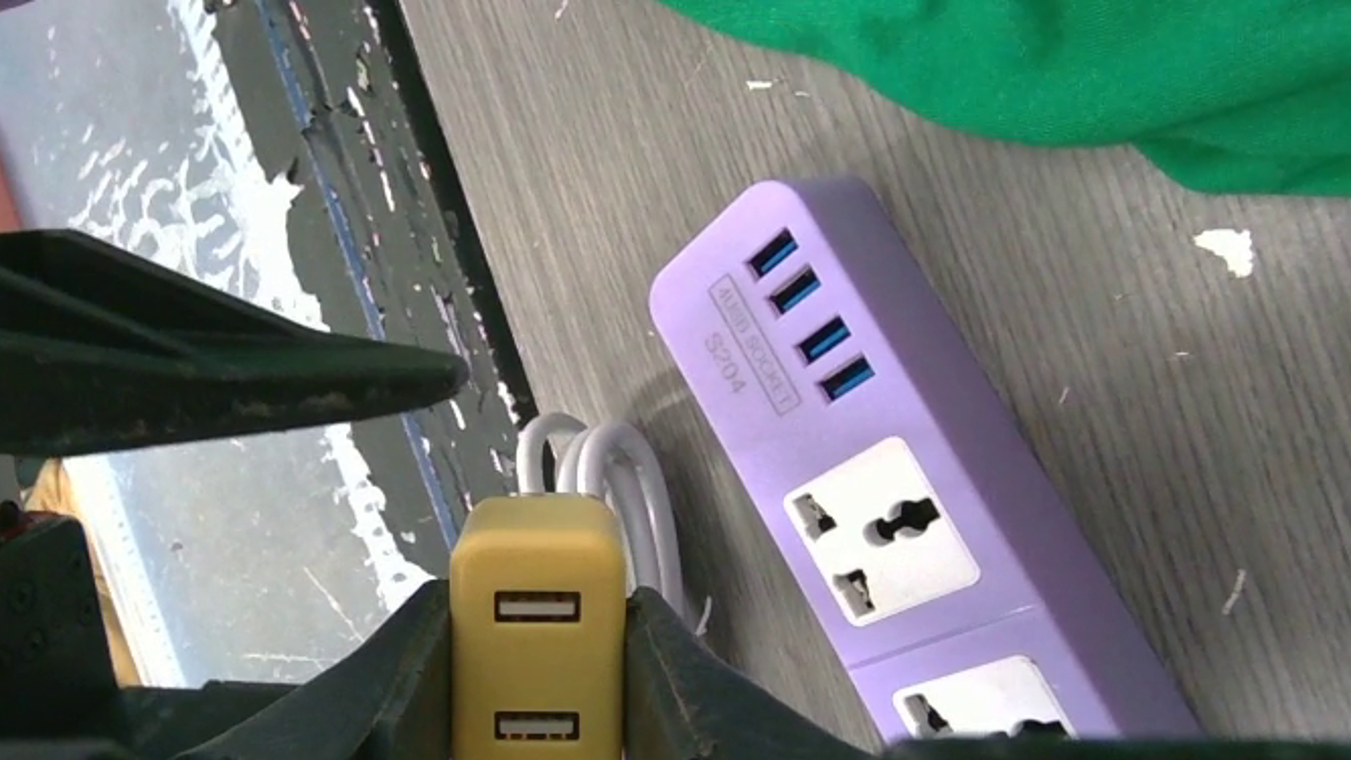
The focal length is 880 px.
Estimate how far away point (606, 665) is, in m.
0.126
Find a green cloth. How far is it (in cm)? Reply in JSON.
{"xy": [1260, 92], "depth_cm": 12.2}
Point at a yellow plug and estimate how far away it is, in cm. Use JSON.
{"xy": [537, 556], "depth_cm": 12.4}
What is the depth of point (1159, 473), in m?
0.171
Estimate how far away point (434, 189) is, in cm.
30.9
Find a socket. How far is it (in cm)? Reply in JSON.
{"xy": [942, 566], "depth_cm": 17.7}
